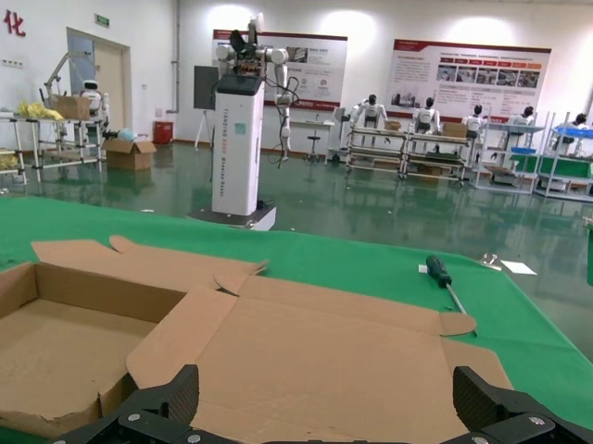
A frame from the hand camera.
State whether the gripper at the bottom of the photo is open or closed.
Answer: The gripper is open, with its two fingers spread wide apart.
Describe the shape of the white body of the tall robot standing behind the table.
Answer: It is a tall, upright rectangular column.
How far is the point at x=400, y=150 from where the picture was taken? Tell me briefly.
Answer: Somewhere near 20.6 feet.
What's the range from the camera to the doorway at x=109, y=78? Tell me briefly.
Answer: I'd estimate 19.6 feet.
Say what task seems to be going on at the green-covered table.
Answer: The gripper seems to be working with an open cardboard box, perhaps to fold its flaps or pack it.
